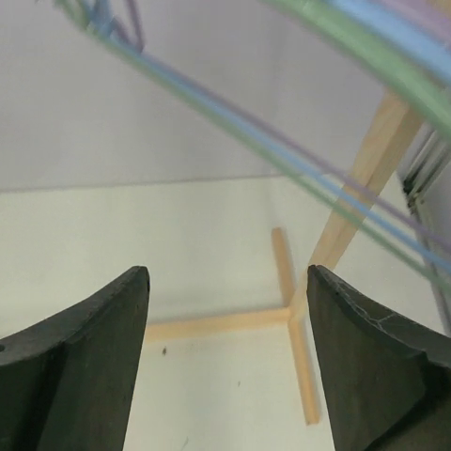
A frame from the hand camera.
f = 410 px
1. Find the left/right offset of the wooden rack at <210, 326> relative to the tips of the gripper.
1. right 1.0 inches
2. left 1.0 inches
2.
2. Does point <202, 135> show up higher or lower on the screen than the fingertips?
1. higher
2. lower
1.
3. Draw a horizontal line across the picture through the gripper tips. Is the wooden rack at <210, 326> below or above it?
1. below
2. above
1.
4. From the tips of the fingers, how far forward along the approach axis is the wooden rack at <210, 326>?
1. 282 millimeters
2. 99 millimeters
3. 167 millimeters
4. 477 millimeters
3.
